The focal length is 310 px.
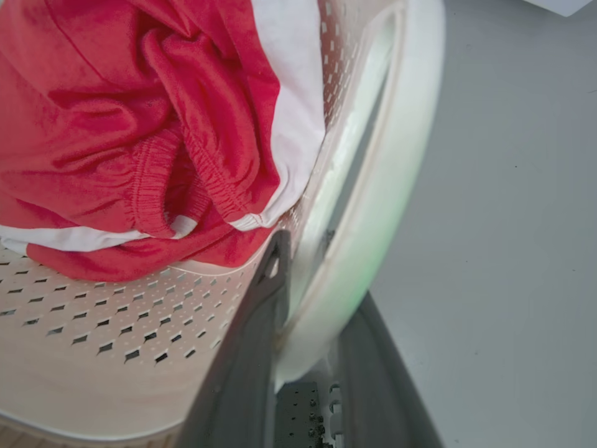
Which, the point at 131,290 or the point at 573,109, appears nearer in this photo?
the point at 131,290

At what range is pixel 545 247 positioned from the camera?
0.42 m

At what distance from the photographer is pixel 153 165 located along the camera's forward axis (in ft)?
0.56

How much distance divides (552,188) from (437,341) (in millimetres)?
270

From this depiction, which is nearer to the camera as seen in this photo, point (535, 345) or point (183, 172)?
point (183, 172)

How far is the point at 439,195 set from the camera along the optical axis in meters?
0.42

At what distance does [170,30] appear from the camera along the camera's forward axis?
0.16 metres

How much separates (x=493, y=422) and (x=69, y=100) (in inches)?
20.08

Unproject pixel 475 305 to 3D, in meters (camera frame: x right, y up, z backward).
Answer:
(0.224, -0.103, -0.386)

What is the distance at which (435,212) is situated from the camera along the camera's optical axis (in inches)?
15.94

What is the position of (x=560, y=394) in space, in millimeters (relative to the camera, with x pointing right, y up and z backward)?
(328, -213, -368)

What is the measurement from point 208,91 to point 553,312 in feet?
1.67

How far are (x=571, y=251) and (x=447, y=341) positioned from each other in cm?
23.2

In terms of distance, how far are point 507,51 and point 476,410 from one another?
47.0 cm

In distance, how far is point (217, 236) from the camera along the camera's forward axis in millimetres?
204

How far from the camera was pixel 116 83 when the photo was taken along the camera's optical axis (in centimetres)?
15.7

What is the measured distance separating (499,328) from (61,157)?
1.576 ft

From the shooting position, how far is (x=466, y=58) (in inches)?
16.25

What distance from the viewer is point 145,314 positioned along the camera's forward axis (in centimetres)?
18.3

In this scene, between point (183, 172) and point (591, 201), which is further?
point (591, 201)

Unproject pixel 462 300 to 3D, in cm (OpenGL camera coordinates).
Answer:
(20.5, -9.6, -38.1)
